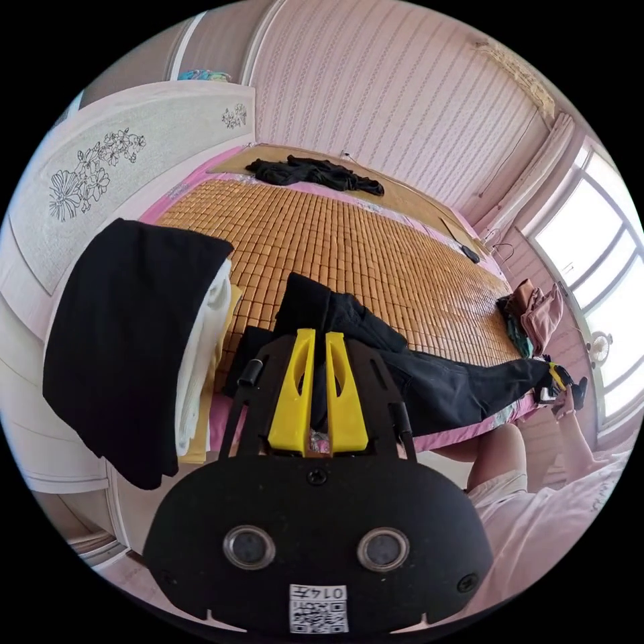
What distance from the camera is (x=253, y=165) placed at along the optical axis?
2.467 ft

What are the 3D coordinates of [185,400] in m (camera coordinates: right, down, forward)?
(-0.158, 0.082, 0.172)

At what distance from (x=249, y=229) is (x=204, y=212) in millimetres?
215

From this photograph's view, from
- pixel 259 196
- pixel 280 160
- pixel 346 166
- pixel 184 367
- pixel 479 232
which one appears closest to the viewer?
pixel 184 367

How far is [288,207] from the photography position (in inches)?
25.48

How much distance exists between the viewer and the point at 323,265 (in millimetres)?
532

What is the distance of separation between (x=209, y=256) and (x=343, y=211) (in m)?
0.72

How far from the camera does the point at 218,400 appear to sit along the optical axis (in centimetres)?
30.6

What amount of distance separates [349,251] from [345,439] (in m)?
0.62

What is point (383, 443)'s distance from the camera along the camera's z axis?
60 millimetres

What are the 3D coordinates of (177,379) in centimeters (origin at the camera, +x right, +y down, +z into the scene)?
(-15.3, 5.3, 15.9)

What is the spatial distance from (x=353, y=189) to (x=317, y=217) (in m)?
0.50

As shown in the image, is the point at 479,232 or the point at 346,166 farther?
the point at 479,232

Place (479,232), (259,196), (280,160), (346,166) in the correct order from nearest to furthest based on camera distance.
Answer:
(259,196)
(280,160)
(346,166)
(479,232)

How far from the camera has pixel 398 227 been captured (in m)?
0.82

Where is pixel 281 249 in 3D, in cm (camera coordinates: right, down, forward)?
(-12.5, -23.5, 52.3)

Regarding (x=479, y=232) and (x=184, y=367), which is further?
(x=479, y=232)

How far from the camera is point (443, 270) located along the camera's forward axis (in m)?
0.75

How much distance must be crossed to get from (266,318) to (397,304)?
379 mm

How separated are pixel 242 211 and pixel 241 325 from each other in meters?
0.47

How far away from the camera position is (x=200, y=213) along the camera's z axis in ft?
1.70

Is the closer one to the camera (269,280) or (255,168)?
(269,280)

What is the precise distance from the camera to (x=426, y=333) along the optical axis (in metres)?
0.53
